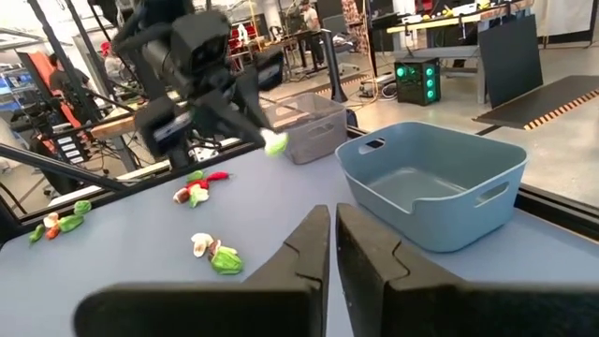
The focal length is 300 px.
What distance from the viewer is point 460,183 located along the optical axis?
414 millimetres

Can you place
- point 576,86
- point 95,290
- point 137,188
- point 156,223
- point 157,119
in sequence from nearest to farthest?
1. point 157,119
2. point 95,290
3. point 156,223
4. point 137,188
5. point 576,86

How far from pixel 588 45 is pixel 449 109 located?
303.9 centimetres

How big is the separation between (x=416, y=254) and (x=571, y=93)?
4270 mm

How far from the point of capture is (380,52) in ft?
17.320

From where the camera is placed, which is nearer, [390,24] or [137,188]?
[137,188]

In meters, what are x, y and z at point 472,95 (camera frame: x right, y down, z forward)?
(2.189, -0.921, 3.777)

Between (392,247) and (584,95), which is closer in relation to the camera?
(392,247)

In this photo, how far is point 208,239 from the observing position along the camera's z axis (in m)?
0.433

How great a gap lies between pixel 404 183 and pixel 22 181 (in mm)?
4306

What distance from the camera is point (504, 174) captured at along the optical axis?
0.957ft

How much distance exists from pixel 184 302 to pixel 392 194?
17.21 inches

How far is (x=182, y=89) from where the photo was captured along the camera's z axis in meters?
0.333

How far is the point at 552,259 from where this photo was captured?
288 millimetres

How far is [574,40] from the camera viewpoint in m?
4.653

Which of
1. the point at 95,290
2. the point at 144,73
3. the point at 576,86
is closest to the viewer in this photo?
the point at 95,290

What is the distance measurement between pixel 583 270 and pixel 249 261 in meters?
0.343

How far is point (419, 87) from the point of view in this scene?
3614 millimetres

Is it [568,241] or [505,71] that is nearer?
[568,241]

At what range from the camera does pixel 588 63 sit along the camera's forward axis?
385.3 cm

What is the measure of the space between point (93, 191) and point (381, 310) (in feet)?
2.747

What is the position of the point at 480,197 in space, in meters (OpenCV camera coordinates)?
(0.188, 0.030, 0.309)

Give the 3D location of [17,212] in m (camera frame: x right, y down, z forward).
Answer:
(-0.619, 0.096, 0.660)
